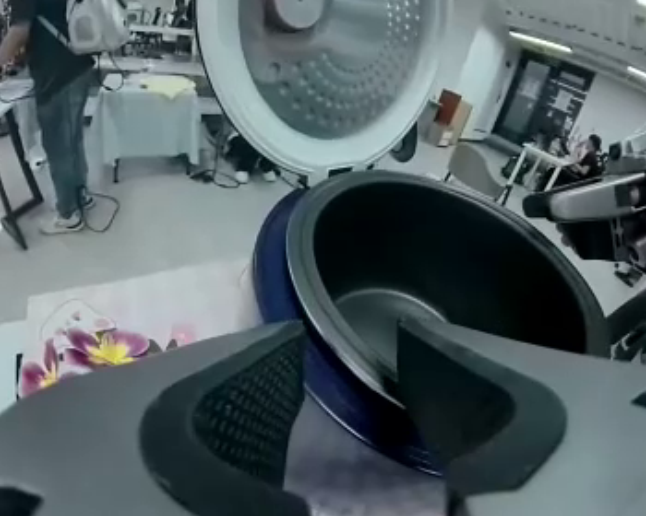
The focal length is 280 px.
> Does point (196, 234) lie beyond 100cm of the camera?
Yes.
> What's the camera depth reading for point (379, 56) in cm? Reply in plain English.
It's about 21.0cm away.
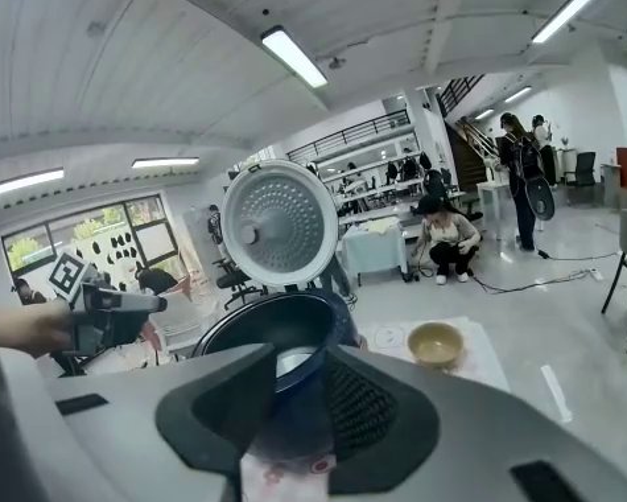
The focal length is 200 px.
> Does point (460, 328) lie beyond 20cm of the camera?
Yes.
> What's the camera depth reading for point (280, 383) in cm? Reply in plain English.
It's about 19.1cm away.
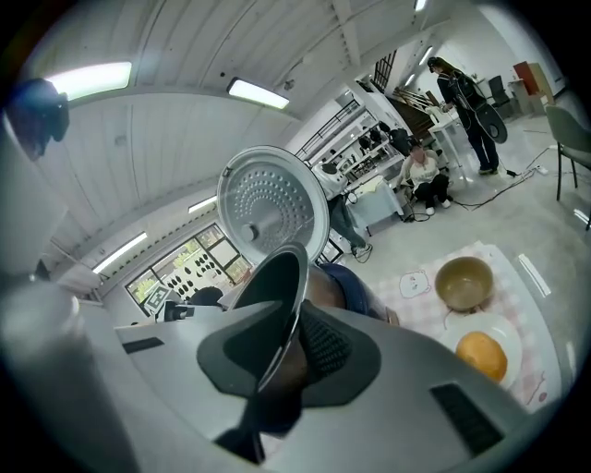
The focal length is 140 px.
> Does point (398, 261) lie beyond 60cm of the camera?
Yes.
> What's the camera depth reading for point (169, 172) in cm? Reply in plain English.
It's about 176.5cm away.
